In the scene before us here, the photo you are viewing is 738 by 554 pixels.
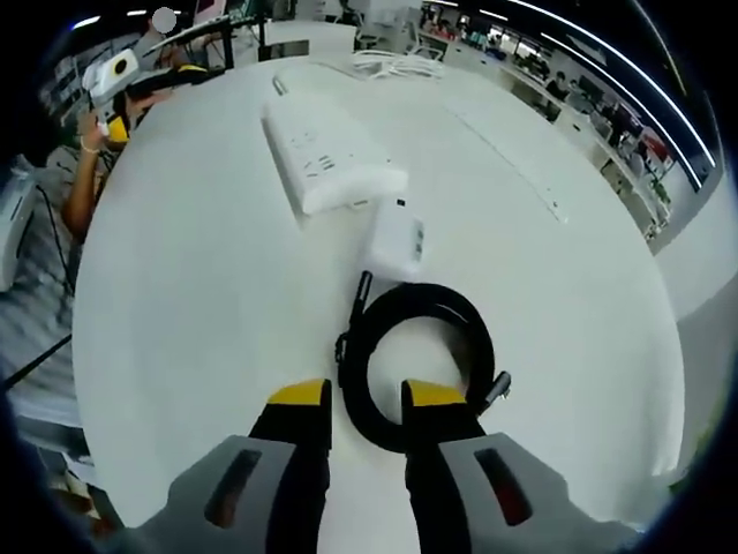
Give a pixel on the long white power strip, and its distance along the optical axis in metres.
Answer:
[329,158], 0.175 metres

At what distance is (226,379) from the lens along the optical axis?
125 millimetres

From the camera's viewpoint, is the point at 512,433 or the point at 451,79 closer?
the point at 512,433

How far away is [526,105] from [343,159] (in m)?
0.890

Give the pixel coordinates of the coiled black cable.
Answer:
(415,367)

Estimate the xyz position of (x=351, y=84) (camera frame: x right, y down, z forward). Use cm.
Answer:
(-2.9, -35.0, 34.4)

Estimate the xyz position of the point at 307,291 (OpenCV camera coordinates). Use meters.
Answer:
(-0.040, 0.010, 0.159)

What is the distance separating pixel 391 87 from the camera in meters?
0.360

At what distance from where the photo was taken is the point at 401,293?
0.137 m

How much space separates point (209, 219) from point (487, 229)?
253 mm

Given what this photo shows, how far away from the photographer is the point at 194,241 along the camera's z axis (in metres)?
0.166

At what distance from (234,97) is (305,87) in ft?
0.431

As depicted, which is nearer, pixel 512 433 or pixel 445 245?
pixel 512 433

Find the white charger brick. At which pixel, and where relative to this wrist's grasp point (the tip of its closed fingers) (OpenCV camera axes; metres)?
(397, 240), offset (0.006, -0.076, 0.012)

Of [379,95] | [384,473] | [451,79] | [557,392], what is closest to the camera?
[384,473]

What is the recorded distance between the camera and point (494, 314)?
168mm

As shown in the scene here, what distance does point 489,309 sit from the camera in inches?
6.66

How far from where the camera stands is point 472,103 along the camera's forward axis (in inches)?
15.61

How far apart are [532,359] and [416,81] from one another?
0.563 meters

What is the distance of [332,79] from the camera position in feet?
1.165
